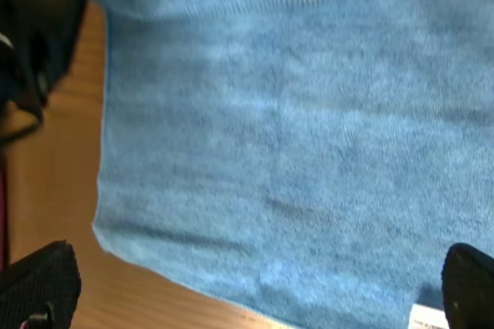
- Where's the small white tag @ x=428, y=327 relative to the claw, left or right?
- Right for the small white tag @ x=428, y=327.
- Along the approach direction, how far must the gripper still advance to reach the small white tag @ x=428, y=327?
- Around 3.4 in forward.
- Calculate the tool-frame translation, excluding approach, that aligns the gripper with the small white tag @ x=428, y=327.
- You'd move 3.8 in right and 4.9 in down.
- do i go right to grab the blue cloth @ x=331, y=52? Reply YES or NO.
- YES
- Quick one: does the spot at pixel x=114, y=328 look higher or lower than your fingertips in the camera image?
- In the camera image, the spot at pixel x=114, y=328 appears lower than the fingertips.
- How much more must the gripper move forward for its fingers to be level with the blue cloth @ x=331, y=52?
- The blue cloth @ x=331, y=52: 6.9 in.
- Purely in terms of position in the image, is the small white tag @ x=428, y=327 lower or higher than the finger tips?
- In the image, the small white tag @ x=428, y=327 appears lower than the finger tips.
